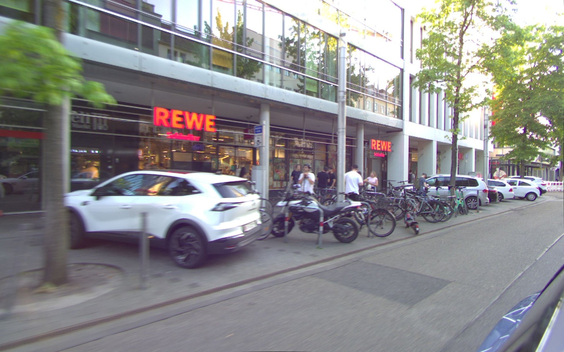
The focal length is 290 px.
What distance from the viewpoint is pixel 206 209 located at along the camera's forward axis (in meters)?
4.84

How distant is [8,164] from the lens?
28269 millimetres

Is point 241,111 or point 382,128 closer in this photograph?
point 241,111

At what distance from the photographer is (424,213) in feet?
33.8

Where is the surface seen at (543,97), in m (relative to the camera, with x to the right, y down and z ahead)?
(18.37, -5.02, 20.17)

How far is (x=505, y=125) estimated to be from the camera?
22359 millimetres

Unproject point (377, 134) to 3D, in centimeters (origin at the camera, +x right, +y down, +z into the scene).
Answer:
(639, -235, 1867)

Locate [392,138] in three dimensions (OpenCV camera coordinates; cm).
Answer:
(700, -206, 1794)

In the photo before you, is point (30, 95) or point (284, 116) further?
point (284, 116)

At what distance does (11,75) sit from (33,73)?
831mm

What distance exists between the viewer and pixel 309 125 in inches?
634

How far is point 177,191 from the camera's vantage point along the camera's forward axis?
16.8 ft

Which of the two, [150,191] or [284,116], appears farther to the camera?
[284,116]

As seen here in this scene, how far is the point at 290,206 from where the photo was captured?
6.76 metres

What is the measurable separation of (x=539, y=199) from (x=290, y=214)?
877 inches

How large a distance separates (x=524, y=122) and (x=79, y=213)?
27.4 m

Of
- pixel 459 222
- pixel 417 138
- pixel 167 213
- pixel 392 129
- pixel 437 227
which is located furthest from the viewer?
pixel 417 138

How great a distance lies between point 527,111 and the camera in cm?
2075

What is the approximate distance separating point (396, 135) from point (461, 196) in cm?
635

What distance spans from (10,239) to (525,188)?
1063 inches

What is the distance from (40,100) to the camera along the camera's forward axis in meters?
3.51

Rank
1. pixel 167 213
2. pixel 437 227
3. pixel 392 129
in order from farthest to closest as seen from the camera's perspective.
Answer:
pixel 392 129, pixel 437 227, pixel 167 213

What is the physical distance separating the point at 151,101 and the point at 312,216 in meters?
7.73
